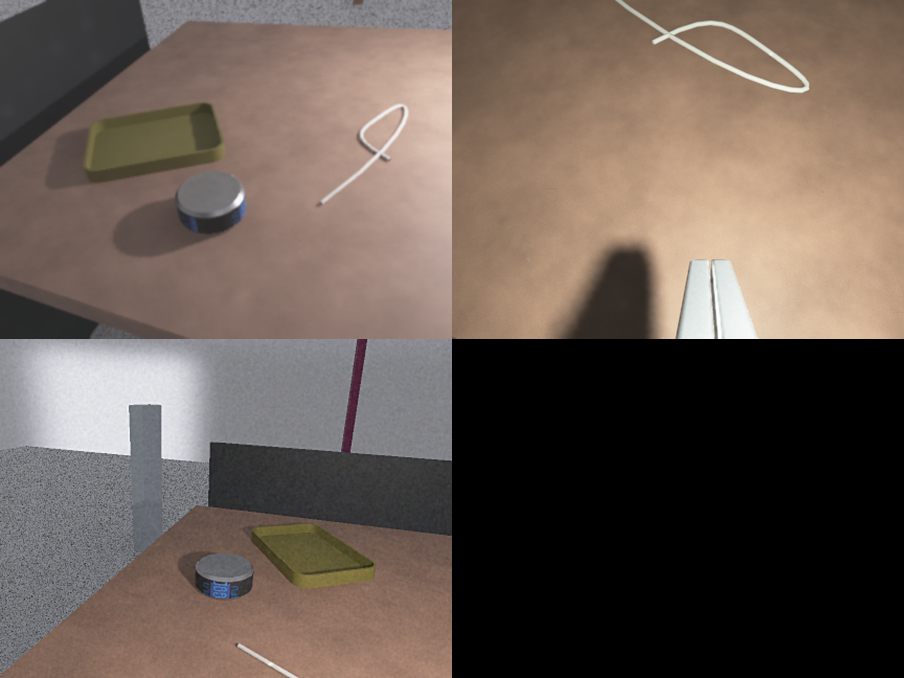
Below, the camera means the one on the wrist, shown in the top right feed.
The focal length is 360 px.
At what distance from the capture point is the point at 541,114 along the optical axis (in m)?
0.317

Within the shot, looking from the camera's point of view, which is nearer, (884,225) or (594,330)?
(594,330)

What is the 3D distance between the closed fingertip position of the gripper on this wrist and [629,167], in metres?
0.170

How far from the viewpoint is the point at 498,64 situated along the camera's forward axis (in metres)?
0.342

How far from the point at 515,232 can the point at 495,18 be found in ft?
0.760

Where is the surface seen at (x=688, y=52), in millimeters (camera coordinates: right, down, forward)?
(11, -113, 348)

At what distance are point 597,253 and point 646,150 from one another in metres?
0.091

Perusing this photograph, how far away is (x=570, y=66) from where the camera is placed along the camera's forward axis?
34.0cm

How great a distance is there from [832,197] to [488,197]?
10.59 inches

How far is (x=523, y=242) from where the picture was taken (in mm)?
268

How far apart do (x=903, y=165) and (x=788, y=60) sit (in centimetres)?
13.6

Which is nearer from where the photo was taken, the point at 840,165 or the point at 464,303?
the point at 464,303

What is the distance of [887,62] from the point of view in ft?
1.124

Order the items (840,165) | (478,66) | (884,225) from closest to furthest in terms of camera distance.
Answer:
(884,225), (840,165), (478,66)

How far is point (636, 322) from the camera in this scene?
9.61 inches

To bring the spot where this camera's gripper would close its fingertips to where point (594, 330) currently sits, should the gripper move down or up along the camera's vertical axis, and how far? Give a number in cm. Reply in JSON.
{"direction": "down", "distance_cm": 7.0}

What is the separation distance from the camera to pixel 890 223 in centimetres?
27.4

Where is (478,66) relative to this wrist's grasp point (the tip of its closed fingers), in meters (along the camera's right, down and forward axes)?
(-0.200, -0.134, 0.203)

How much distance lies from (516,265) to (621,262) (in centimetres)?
7.6

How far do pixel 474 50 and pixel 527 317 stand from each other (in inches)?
10.07

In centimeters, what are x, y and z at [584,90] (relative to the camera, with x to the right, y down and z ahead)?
(-8.5, -7.1, 32.8)

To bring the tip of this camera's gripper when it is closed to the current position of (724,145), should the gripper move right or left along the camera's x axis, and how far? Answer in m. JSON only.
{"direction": "right", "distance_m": 0.027}

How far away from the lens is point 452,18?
0.368 metres

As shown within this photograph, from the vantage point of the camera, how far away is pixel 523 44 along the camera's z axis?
13.89 inches

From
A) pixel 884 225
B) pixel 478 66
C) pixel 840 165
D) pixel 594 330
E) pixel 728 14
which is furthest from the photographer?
pixel 728 14

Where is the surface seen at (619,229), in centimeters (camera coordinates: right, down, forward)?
(-4.4, 4.5, 27.2)
